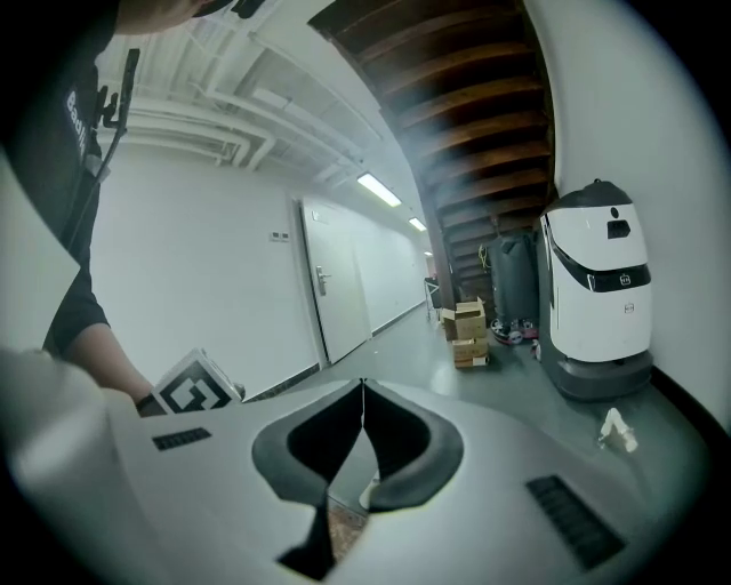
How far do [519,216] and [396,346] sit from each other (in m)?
2.06

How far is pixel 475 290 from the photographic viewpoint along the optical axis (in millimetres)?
2445

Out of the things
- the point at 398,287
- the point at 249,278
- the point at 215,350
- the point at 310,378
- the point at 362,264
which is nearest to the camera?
the point at 215,350

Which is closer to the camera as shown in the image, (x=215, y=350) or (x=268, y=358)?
(x=215, y=350)

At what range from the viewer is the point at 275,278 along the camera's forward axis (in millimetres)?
1514

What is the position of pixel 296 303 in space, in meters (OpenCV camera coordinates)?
(-0.693, 0.097, 1.665)

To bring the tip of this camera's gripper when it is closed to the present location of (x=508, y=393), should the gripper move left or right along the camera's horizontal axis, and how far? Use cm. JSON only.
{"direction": "right", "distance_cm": 87.5}

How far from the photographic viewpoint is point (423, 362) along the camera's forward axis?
1512mm

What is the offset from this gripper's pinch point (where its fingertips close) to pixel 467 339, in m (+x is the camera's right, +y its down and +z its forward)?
(0.848, 0.328, 1.178)

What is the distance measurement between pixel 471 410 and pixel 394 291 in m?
3.39

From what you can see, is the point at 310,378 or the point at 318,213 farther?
the point at 318,213

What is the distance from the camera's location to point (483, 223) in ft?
5.39

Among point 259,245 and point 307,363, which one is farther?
point 307,363

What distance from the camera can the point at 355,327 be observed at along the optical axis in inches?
90.32

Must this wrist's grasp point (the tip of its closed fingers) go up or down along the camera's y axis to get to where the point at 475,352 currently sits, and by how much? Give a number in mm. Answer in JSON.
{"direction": "down", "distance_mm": 410}

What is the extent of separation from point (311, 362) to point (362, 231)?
210.3 cm

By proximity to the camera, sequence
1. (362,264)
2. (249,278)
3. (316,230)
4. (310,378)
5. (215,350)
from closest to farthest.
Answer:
(215,350) < (249,278) < (310,378) < (316,230) < (362,264)

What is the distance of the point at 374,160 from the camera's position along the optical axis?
6.492 ft

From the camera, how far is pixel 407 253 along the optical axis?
4307 millimetres

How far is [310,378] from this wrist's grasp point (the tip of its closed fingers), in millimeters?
1770

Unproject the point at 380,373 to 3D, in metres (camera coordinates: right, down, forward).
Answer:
(0.139, 0.723, 1.493)

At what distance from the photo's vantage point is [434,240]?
70.96 inches

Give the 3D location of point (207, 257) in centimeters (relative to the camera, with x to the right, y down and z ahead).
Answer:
(-121.2, -27.6, 104.1)

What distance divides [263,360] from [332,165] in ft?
7.07

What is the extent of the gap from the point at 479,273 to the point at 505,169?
1516 millimetres

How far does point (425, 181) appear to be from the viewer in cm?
136.9

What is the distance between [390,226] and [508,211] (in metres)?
2.55
